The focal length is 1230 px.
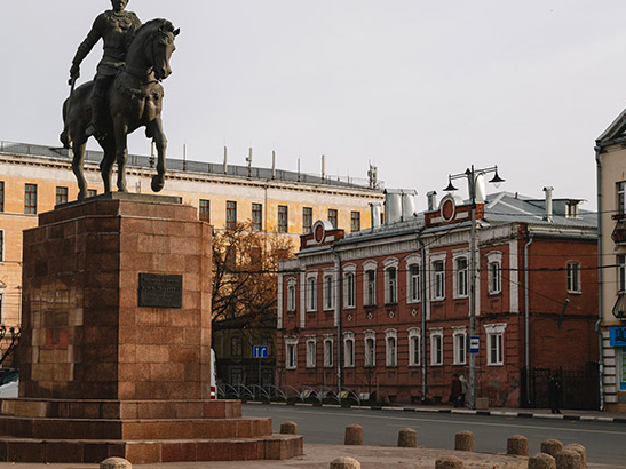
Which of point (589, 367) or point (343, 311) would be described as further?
point (343, 311)

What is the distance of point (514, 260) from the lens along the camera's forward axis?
5730 centimetres

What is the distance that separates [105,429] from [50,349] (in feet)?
7.20

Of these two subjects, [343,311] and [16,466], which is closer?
[16,466]

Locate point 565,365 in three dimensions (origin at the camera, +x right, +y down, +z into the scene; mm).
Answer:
(11770, 6115, 57864)

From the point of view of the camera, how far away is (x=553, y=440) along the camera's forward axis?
1943 centimetres

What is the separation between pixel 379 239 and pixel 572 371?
553 inches

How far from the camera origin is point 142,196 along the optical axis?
19.7 metres

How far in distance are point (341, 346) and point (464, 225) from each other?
12.7 m

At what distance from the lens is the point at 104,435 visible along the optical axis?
17.6 metres

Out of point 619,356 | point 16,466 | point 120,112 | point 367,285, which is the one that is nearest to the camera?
point 16,466

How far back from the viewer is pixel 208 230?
20.3 metres

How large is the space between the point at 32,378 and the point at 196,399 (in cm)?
281

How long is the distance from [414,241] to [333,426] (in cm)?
2882

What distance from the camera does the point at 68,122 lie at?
21639 mm

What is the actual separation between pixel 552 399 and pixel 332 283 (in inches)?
941

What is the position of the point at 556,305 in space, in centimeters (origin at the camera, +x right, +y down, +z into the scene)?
(1132, 334, 5782)

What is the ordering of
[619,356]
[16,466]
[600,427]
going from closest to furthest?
[16,466] < [600,427] < [619,356]

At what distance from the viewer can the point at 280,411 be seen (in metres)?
50.8

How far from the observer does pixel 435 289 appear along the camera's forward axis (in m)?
62.5

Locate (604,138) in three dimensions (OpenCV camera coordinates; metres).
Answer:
(12.26, -4.01, 52.62)

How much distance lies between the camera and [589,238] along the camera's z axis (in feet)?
195

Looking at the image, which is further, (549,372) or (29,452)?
(549,372)
